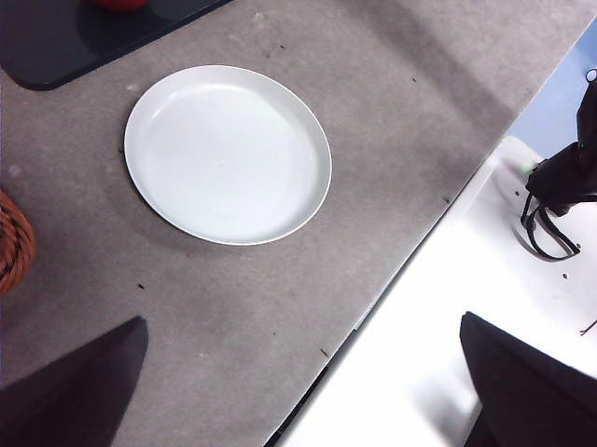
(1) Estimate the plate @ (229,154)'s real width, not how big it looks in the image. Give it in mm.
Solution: approximately 189 mm
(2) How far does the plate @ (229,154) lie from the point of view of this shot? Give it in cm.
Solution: approximately 40.1 cm
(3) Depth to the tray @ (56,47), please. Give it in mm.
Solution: approximately 386 mm
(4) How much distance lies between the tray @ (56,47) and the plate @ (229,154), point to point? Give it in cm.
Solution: approximately 18.1 cm
